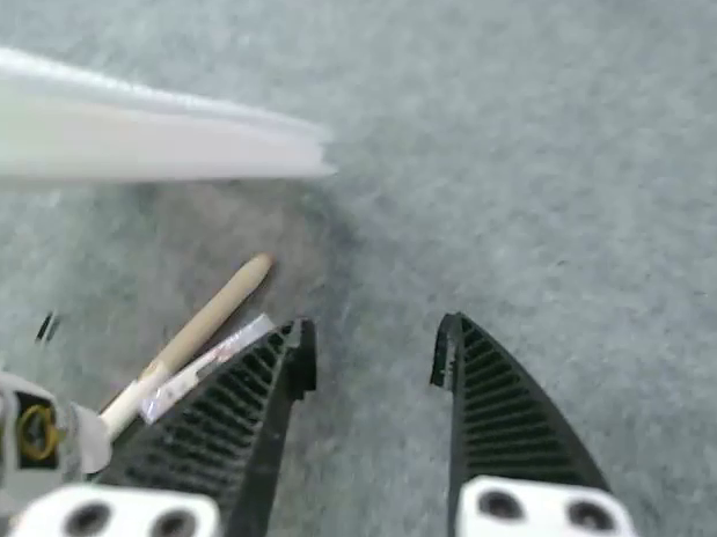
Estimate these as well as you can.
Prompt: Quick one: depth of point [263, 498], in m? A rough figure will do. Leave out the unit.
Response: 0.10

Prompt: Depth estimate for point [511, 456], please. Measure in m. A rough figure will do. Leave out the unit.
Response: 0.09

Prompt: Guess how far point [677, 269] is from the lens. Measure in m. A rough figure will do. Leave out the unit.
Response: 0.25

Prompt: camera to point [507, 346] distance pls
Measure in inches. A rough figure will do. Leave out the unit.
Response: 9

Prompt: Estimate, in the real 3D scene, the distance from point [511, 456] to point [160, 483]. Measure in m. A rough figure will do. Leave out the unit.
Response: 0.06

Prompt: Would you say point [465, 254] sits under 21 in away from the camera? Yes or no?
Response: yes

